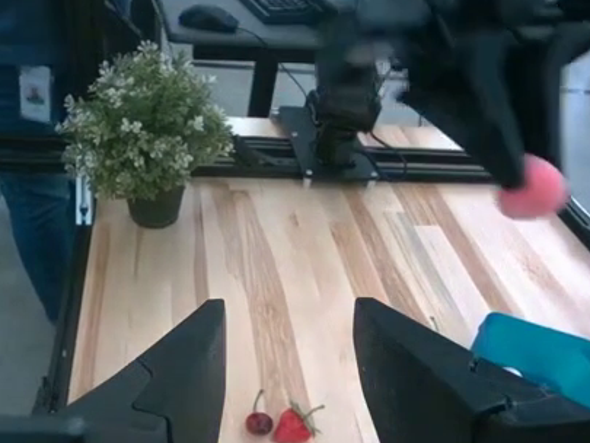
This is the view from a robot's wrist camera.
The picture puts the spot at (331, 395) at a depth of 48 centimetres.
Checking the spot at (450, 426) against the spot at (548, 50), the one with less depth is the spot at (450, 426).
Looking through the camera, the spot at (265, 163) is about 73 centimetres away.
